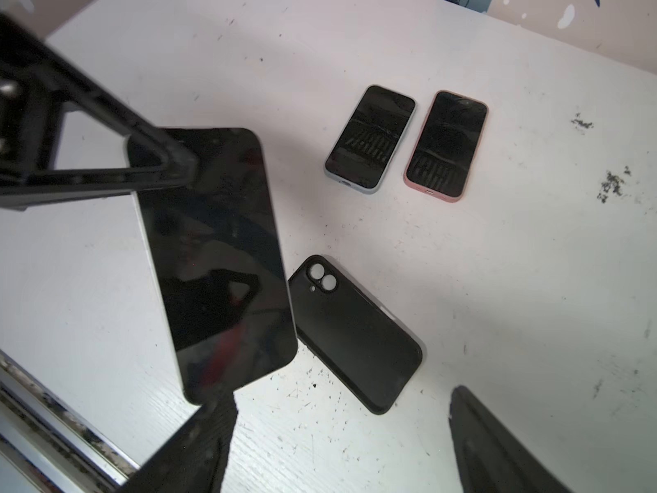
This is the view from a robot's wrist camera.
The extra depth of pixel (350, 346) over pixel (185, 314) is 11.7 cm.
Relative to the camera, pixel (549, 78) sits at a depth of 38.0 cm.
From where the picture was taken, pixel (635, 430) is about 23.9 cm away.
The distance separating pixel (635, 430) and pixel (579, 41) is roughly 49.6 cm.
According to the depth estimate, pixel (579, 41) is 40.2 cm from the camera.
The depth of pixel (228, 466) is 25.1 cm.
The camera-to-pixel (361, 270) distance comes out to 30.3 cm.
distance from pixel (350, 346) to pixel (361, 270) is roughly 7.5 cm
